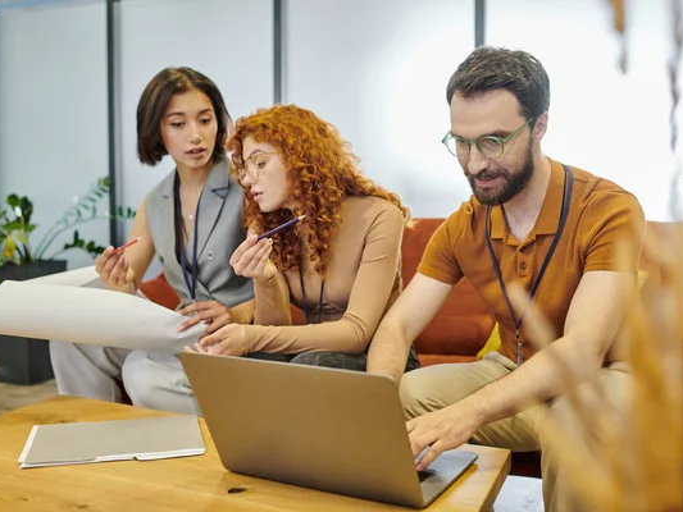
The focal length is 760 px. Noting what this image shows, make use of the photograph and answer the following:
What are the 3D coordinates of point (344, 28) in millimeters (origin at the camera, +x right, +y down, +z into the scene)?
(13, -1087, 3645)

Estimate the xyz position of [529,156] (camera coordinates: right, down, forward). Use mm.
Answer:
(414, -218, 1669)

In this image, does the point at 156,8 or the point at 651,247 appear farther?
the point at 156,8

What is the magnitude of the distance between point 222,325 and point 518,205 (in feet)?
2.78

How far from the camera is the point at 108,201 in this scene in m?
4.25

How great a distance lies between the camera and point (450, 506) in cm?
114

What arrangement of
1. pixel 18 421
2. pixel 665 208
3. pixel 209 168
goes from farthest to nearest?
pixel 209 168 > pixel 18 421 > pixel 665 208

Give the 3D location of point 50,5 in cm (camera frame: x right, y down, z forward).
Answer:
(-164, -141, 433)

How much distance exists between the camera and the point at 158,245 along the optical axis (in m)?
2.37

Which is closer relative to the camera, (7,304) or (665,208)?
(665,208)

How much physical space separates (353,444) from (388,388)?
5.3 inches

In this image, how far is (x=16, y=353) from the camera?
365 centimetres

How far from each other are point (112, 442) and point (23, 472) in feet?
0.57

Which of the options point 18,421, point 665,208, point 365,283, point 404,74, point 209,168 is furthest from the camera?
point 404,74

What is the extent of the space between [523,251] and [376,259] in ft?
1.35

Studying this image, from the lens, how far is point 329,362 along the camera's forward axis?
186cm

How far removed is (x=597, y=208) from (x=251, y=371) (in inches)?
35.2

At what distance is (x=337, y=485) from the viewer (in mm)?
1171

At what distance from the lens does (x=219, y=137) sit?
2.37 meters

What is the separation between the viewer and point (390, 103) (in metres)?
3.58

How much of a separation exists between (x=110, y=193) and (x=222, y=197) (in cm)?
213

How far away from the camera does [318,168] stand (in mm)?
2019

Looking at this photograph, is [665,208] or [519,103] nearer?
[665,208]
